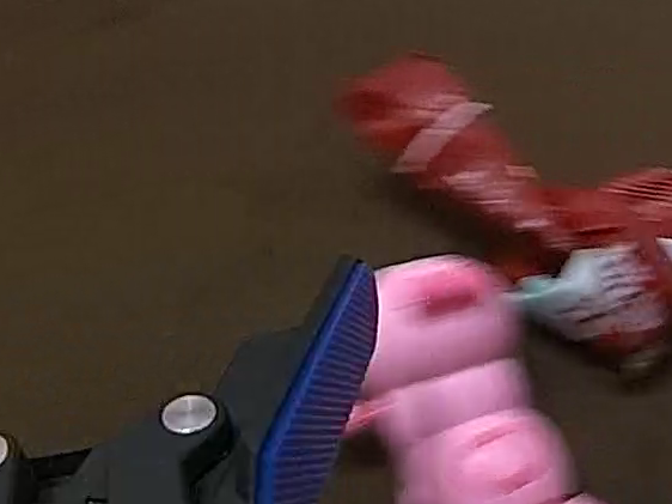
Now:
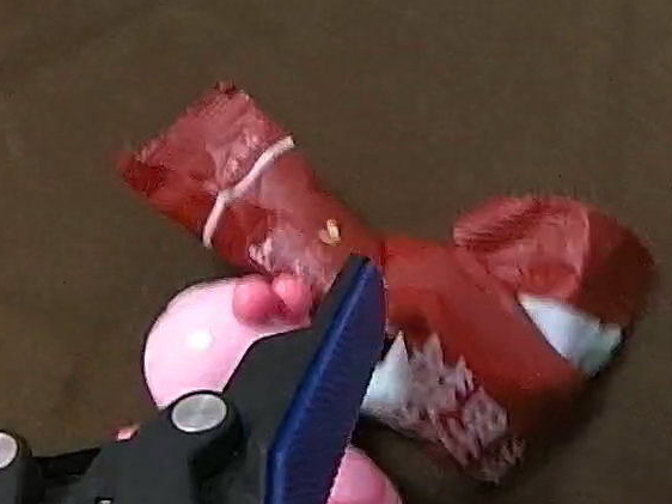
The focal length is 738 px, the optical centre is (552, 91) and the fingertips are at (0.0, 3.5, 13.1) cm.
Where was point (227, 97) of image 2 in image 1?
[427, 61]
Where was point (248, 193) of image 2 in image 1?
[461, 133]
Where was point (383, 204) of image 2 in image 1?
[542, 159]
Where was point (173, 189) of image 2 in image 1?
[393, 118]
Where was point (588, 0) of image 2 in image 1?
out of view
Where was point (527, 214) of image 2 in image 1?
[664, 181]
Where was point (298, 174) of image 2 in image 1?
[491, 126]
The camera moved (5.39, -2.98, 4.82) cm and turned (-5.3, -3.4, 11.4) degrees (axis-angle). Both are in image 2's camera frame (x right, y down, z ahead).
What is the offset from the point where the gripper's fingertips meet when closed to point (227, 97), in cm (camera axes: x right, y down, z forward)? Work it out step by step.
In image 1: (427, 61)
Lens distortion: too large to triangulate
Estimated depth ~ 16.3 cm
Right of the camera ~ -7.7 cm
Down from the camera ~ 0.2 cm
From the fingertips = (right, down, depth) - fingertips = (-7.7, 0.2, 16.3) - (0.0, 3.5, 13.1) = (-7.7, -3.3, 3.2) cm
Between the fingers? no
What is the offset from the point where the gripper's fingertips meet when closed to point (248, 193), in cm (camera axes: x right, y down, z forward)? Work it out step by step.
In image 1: (461, 133)
Lens distortion: too large to triangulate
Estimated depth ~ 14.9 cm
Right of the camera ~ -6.6 cm
Down from the camera ~ 2.2 cm
From the fingertips = (right, down, depth) - fingertips = (-6.6, 2.2, 14.9) - (0.0, 3.5, 13.1) = (-6.6, -1.3, 1.8) cm
Between the fingers? no
